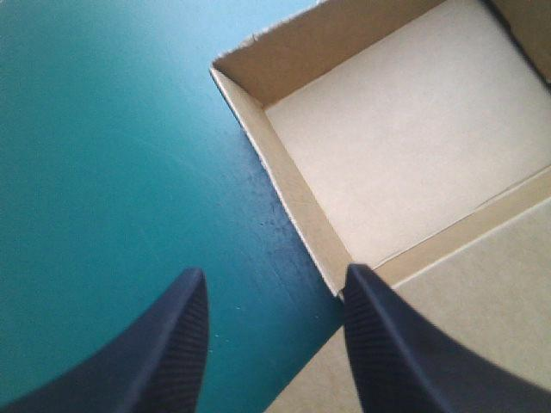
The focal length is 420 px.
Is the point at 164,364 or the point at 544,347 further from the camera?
the point at 544,347

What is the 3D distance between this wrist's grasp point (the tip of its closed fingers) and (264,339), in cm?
26.5

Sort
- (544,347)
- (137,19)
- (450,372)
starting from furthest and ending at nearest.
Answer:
(137,19) > (544,347) > (450,372)

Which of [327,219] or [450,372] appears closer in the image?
[450,372]

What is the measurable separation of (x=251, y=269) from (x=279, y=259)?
26mm

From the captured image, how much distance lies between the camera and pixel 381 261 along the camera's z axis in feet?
1.186

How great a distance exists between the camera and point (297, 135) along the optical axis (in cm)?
39.2

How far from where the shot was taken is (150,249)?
0.396m

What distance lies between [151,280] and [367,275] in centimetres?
31.9

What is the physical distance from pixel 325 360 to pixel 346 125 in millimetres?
204

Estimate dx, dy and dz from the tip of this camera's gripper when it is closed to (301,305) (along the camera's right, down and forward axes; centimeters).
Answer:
(2.4, 7.2, 24.6)

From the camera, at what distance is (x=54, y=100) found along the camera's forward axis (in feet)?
1.451

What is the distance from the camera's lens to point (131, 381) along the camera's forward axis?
2.61 inches

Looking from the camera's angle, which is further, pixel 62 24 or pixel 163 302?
pixel 62 24

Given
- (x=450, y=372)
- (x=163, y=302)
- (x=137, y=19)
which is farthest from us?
(x=137, y=19)

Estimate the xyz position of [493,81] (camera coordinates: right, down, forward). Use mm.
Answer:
(193, -91, 375)

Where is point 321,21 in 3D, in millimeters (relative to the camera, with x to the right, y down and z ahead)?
(36, -120, 313)

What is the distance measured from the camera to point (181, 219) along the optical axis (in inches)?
15.64

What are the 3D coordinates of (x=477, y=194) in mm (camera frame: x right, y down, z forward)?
(172, 7, 360)

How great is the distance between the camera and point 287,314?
36.7cm

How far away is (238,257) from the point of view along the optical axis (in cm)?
38.2

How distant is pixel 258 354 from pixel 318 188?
153 mm

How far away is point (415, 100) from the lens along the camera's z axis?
38.2cm

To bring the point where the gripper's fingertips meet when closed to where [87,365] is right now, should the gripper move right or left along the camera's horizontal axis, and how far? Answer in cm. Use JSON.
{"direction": "left", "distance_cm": 3.2}

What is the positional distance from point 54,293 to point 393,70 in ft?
1.234

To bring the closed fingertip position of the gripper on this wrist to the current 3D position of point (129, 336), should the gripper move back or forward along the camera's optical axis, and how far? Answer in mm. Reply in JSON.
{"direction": "back", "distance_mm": 39}

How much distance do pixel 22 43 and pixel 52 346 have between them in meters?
0.315
